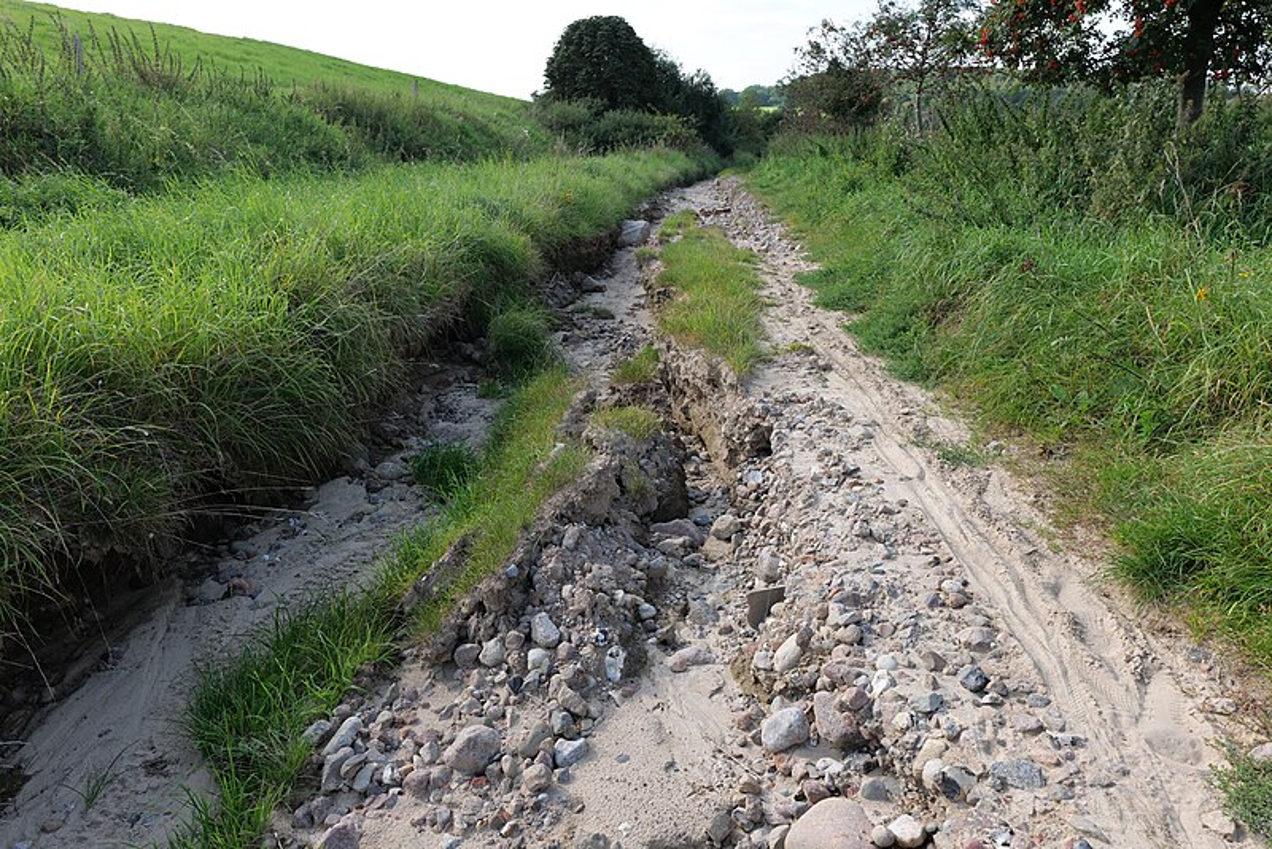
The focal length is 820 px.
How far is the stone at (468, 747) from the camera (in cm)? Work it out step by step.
Opposite edges: (492, 728), (457, 773)
Real span ≈ 20.9 cm
Span in pixels = √((492 − 457)² + (773 − 728)²) = 57 px
Distance = focal length × real span ÷ span in pixels = 820 × 20.9 ÷ 57 = 300.7 cm
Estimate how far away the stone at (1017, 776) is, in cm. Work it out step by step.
Opposite edges: (989, 769), (1045, 777)
Real span ≈ 17.4 cm
Span in pixels = √((1045 − 989)² + (777 − 769)²) = 57 px
Distance = focal length × real span ÷ span in pixels = 820 × 17.4 ÷ 57 = 250.3 cm
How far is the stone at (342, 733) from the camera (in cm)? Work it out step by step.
Opposite edges: (356, 715), (325, 756)
Real span ≈ 20.1 cm
Span in pixels = √((356 − 325)² + (756 − 715)²) = 51 px
Distance = focal length × real span ÷ span in pixels = 820 × 20.1 ÷ 51 = 323.2 cm
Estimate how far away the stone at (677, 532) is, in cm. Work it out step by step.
Opposite edges: (650, 529), (704, 537)
Real span ≈ 30.1 cm
Span in pixels = √((704 − 650)² + (537 − 529)²) = 55 px
Distance = focal length × real span ÷ span in pixels = 820 × 30.1 ÷ 55 = 448.8 cm
